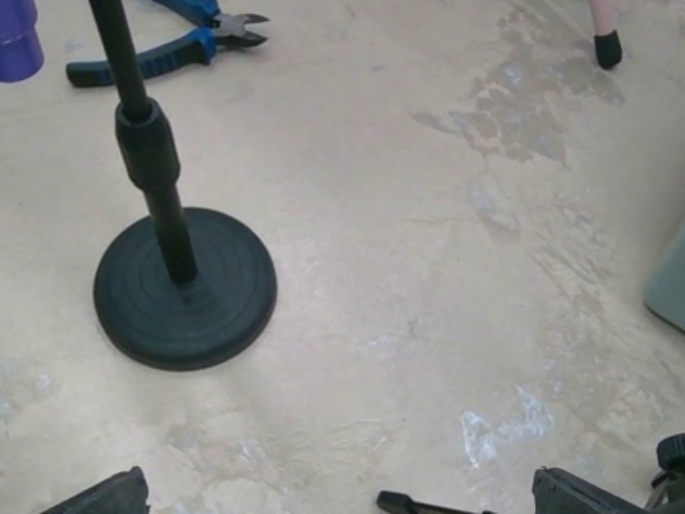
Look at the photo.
**What's the fingertip-to-target distance if the target is the round-base support? Give it in centimetres. No need to be exact.**
26 cm in a straight line.

